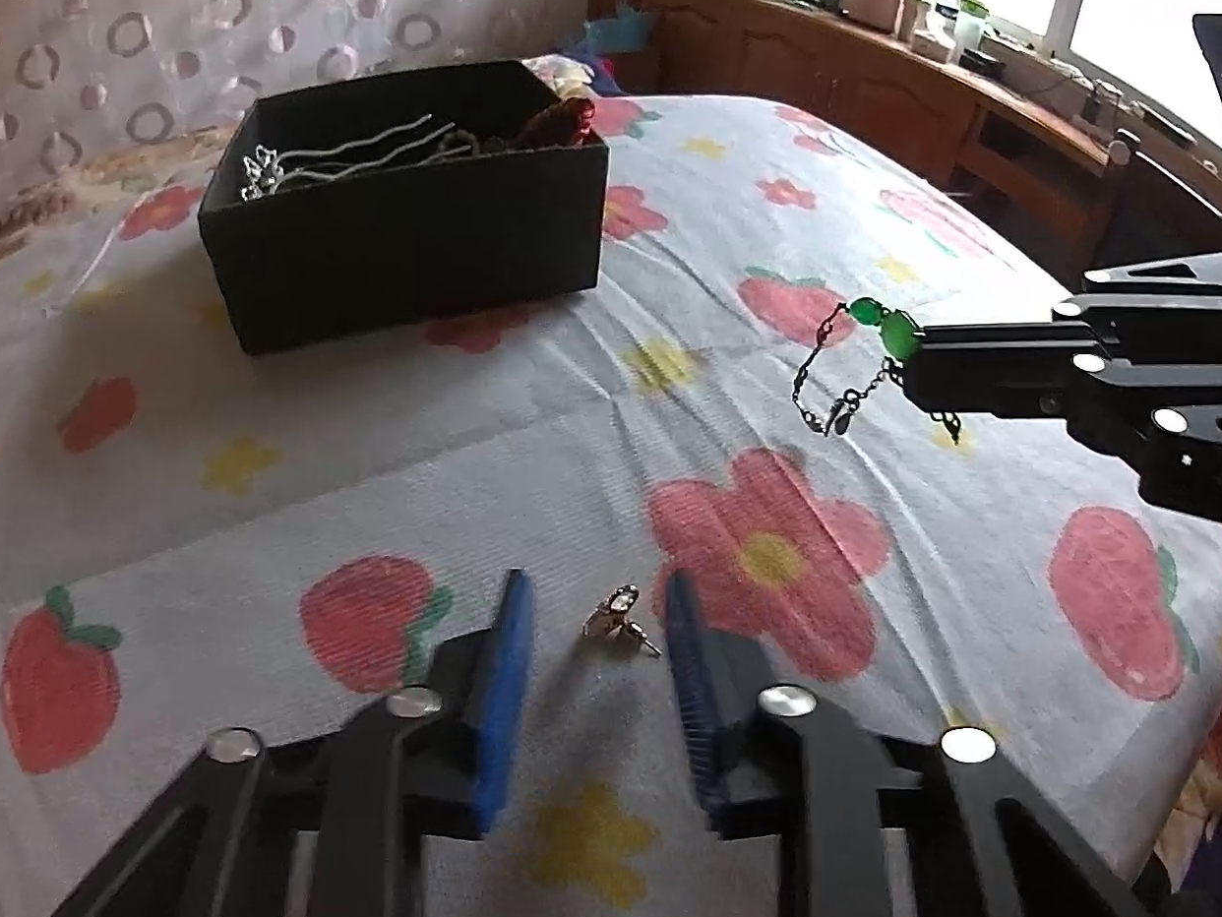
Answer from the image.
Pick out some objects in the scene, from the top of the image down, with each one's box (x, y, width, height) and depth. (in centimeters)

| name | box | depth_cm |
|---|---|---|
| wooden cabinet | [655, 5, 81, 88] | 152.9 |
| wooden cabinet | [737, 30, 95, 87] | 133.8 |
| black box | [198, 61, 411, 293] | 16.1 |
| wooden cabinet | [825, 69, 150, 118] | 107.0 |
| small metal earring | [581, 583, 81, 74] | 13.1 |

